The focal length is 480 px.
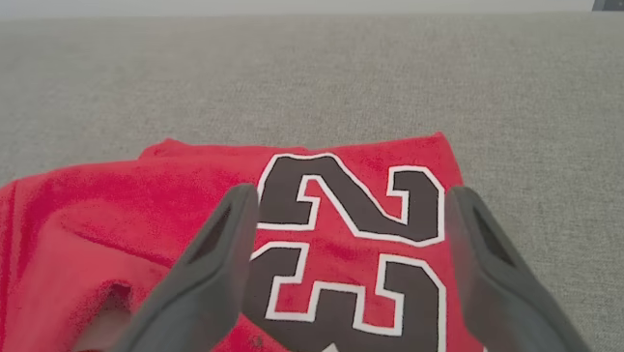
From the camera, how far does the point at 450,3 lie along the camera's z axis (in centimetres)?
56.4

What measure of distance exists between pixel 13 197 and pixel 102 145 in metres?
0.078

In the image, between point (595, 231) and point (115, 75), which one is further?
point (115, 75)

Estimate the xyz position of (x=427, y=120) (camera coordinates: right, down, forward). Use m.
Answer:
(0.071, -0.034, 0.287)

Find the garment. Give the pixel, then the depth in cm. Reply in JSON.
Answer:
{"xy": [47, 252], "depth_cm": 20.7}

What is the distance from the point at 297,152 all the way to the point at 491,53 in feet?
0.614

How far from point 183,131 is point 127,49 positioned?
0.135 meters

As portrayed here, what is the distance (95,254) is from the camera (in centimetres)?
19.2

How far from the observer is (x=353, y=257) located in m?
0.190

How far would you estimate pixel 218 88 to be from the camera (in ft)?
1.098

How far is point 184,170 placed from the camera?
0.754 feet

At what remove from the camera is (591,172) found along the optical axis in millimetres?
246

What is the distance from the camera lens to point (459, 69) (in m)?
0.321

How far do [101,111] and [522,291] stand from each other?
319mm

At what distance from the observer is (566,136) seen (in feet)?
0.872

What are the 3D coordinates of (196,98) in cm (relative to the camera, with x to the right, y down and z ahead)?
(-7.9, -5.4, 32.9)

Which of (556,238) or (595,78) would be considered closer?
(556,238)

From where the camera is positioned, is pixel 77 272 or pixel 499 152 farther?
pixel 499 152
